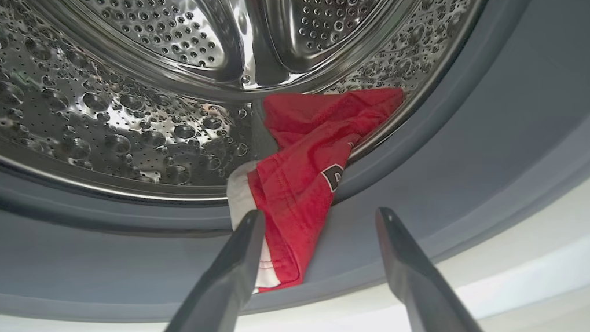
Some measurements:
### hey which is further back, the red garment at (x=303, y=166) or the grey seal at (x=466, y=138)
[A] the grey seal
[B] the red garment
B

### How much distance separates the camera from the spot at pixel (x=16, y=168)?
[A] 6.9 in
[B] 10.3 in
A

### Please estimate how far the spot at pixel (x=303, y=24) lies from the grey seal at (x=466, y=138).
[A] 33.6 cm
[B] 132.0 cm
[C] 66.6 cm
A

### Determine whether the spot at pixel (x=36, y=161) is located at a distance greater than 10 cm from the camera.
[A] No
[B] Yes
B

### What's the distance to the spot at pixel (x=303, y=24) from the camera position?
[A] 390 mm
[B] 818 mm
A

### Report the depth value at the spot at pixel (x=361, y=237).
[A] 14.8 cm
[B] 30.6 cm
A

